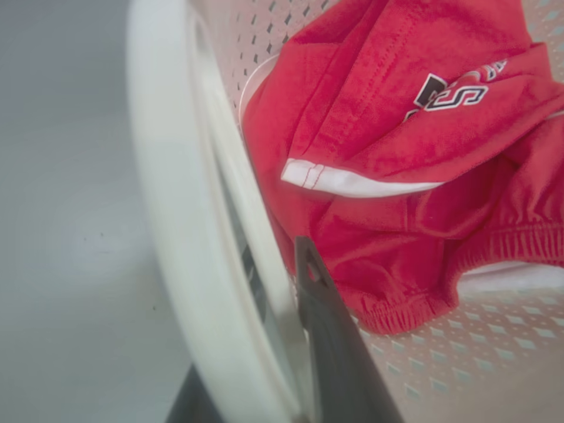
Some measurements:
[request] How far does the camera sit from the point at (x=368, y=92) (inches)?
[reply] 6.1 inches
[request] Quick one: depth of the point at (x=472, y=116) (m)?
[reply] 0.139 metres
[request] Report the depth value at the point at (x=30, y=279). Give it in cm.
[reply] 18.9 centimetres
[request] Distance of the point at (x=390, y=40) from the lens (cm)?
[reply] 14.8 centimetres
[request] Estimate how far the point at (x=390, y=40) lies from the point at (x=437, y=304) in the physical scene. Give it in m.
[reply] 0.152 metres
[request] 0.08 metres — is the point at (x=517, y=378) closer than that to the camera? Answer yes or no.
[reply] no
